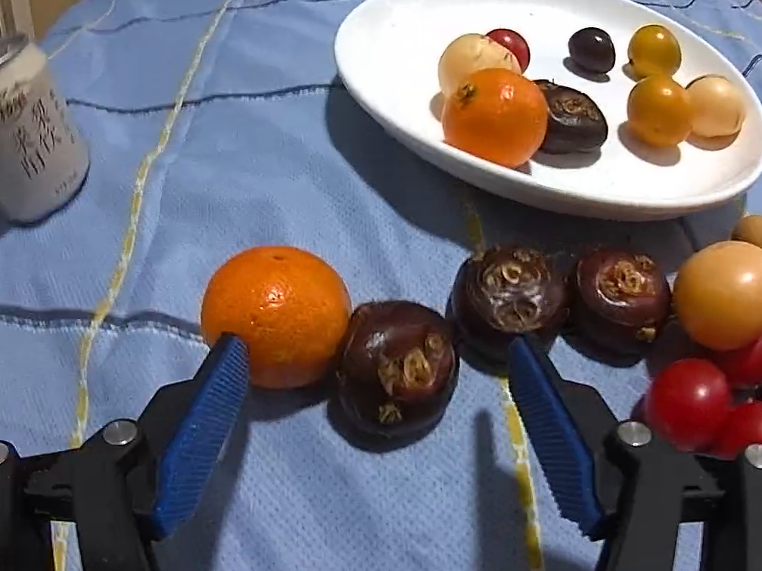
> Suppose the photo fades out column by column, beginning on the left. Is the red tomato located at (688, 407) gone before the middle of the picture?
no
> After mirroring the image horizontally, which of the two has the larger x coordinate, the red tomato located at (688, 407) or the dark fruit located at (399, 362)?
the dark fruit
